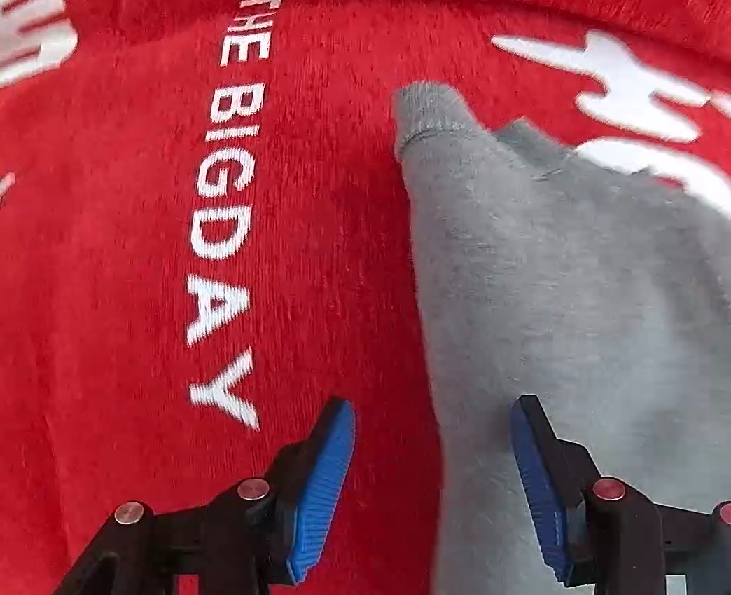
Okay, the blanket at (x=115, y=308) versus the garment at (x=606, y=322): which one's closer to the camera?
The garment.
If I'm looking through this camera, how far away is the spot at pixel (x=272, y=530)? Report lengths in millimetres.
71mm.
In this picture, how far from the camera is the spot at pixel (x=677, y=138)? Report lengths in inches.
9.1in.
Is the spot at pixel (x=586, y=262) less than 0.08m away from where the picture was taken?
No.
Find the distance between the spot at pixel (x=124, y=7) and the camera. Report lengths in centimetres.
24.0cm.
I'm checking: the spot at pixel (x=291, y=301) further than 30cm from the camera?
No.
